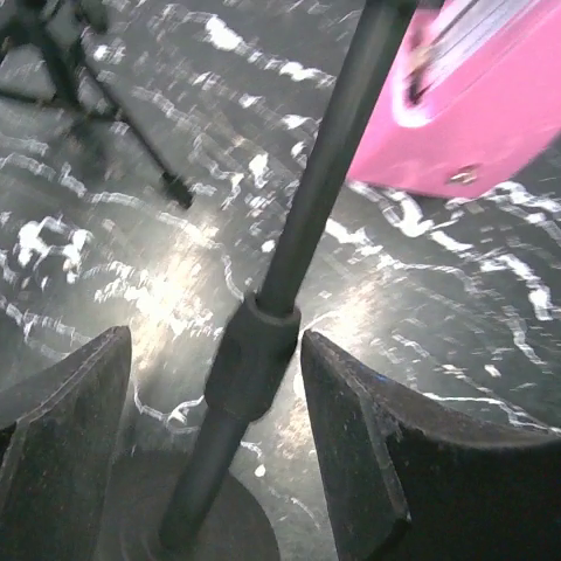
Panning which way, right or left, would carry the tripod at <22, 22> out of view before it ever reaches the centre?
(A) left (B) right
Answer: (B) right
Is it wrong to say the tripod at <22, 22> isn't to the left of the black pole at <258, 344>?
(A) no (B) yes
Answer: (B) yes
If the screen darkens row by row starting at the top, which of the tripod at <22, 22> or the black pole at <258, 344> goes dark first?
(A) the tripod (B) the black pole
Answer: (A) the tripod
